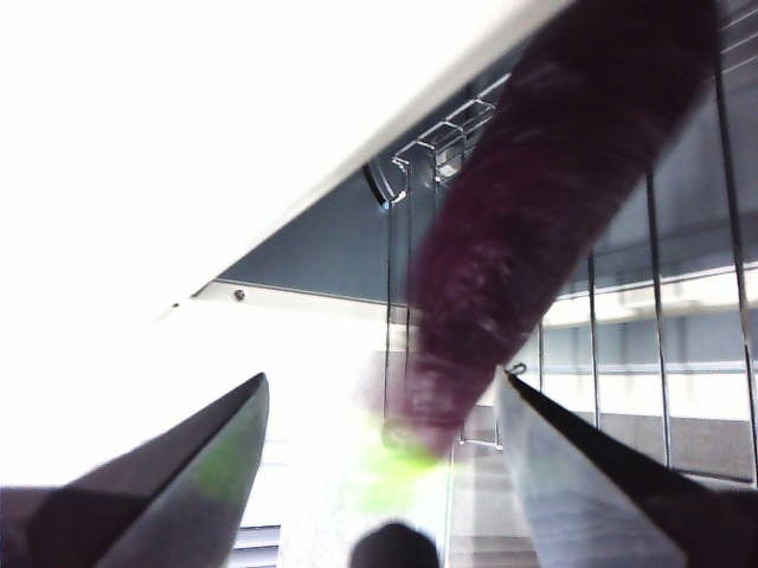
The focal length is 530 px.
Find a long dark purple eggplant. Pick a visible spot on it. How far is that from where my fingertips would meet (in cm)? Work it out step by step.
Where the fingertips would meet: at (388, 385), depth ≈ 13.4 cm
Long dark purple eggplant: at (606, 82), depth ≈ 12.9 cm
Ahead = object depth − fingertip depth = 12.9 − 13.4 = -0.5 cm
Right of the fingertips ≈ 5.2 cm
Down from the fingertips ≈ -7.4 cm
Distance = √(ahead² + right² + down²) = √((-0.5)² + 5.2² + (-7.4)²) = 9.1 cm
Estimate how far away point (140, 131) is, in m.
0.117
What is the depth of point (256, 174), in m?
0.135
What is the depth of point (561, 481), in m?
0.099
